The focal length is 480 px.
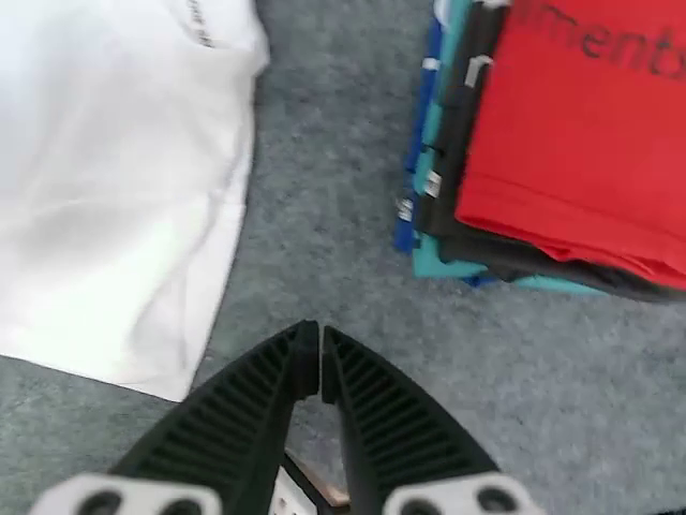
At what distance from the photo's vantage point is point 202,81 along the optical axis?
21.5cm

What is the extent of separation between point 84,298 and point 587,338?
266 mm

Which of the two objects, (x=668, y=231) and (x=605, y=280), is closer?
(x=668, y=231)

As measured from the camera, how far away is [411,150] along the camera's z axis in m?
0.243

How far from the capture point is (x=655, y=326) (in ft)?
0.921

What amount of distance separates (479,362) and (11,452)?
0.815ft

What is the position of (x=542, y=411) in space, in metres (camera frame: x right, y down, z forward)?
(0.108, 0.088, 0.278)

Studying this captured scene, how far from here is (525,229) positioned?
18.0cm

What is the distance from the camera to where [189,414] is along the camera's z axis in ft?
0.306

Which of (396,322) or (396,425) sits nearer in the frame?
(396,425)

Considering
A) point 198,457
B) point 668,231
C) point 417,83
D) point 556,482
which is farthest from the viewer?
point 556,482

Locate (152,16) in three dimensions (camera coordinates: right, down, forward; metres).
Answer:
(-0.087, -0.104, 0.210)

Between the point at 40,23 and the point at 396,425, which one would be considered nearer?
the point at 396,425

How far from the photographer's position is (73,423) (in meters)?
0.246

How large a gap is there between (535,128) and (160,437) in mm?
166

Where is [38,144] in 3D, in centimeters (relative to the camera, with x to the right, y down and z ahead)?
(-14.1, -5.1, 21.6)

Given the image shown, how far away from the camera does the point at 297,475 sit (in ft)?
0.855

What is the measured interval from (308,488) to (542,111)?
0.719ft

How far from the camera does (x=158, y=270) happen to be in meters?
0.233

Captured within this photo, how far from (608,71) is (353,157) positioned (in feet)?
0.383

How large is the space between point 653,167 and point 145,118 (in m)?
0.214

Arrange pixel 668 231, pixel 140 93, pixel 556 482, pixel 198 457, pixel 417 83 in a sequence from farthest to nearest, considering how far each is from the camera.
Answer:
1. pixel 556 482
2. pixel 417 83
3. pixel 140 93
4. pixel 668 231
5. pixel 198 457

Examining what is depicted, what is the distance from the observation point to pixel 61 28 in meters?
0.209
